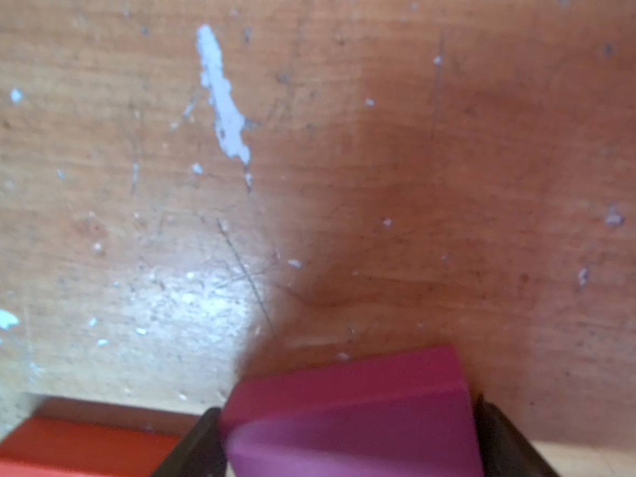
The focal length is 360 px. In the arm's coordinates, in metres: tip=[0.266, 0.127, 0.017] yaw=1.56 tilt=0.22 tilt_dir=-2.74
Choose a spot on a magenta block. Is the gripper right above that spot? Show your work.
Magenta block: at (348, 441)
Going straight down, the gripper lands at: (354, 426)
Gap right in the image ~ 0.000 m
Gap up in the image ~ 0.005 m (measured parallel to the ground, though from here the point appears below the landing spot)
Image right, in the arm's axes = (cos(yaw), sin(yaw)) = (cos(1.56), sin(1.56)) = (0.011, 1.000)
Image up, in the arm's axes = (-sin(yaw), cos(yaw)) = (-1.000, 0.011)
Move = gap right * image right + gap up * image up = 0.000 * (0.011, 1.000) + 0.005 * (-1.000, 0.011) = (-0.005, 0.000) m
Goal = tip + move = (0.266, 0.127) + (-0.005, 0.000) = (0.261, 0.127) m
Length of the move = sqrt((-0.005)**2 + 0.000**2) = 0.005 m
Lined up (within 0.02 m)? 0.005 < 0.02, so yes
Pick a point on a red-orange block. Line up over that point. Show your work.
Red-orange block: at (70, 475)
Going straight down, the gripper lands at: (354, 426)
Gap right in the image ~ -0.074 m
Gap up in the image ~ -0.012 m
Image right, in the arm's axes = (cos(yaw), sin(yaw)) = (cos(1.56), sin(1.56)) = (0.011, 1.000)
Image up, in the arm's axes = (-sin(yaw), cos(yaw)) = (-1.000, 0.011)
Move = gap right * image right + gap up * image up = -0.074 * (0.011, 1.000) + (-0.012) * (-1.000, 0.011) = (0.011, -0.074) m
Goal = tip + move = (0.266, 0.127) + (0.011, -0.074) = (0.277, 0.053) m
Length of the move = sqrt(0.011**2 + (-0.074)**2) = 0.075 m
Lined up before moving (within 0.02 m)? 0.075 >= 0.02, so no
